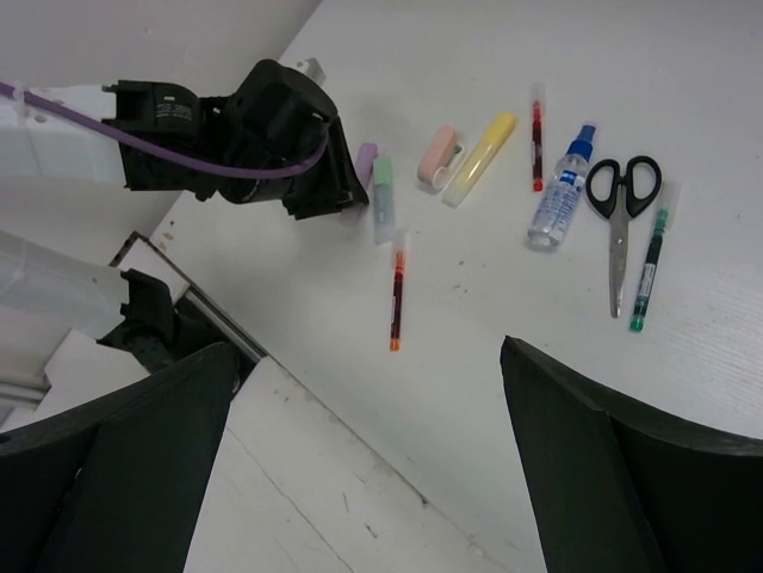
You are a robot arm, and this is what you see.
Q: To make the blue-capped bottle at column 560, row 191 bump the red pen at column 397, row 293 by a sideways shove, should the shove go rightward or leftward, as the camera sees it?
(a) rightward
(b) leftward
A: (b) leftward
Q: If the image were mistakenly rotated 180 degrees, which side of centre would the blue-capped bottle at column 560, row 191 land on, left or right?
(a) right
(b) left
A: (b) left
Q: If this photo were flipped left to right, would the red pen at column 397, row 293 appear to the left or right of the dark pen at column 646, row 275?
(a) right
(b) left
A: (a) right
